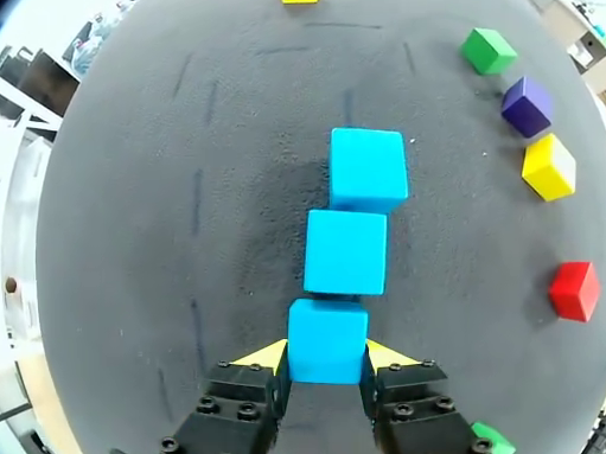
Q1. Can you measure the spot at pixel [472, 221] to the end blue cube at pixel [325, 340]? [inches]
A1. 4.0in

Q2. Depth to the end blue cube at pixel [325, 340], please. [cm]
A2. 8.7cm

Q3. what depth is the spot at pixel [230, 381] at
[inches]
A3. 2.7in

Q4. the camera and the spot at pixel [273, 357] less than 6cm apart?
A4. no

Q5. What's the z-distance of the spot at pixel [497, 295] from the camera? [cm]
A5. 10.7cm

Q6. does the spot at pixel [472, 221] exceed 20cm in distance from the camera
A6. no

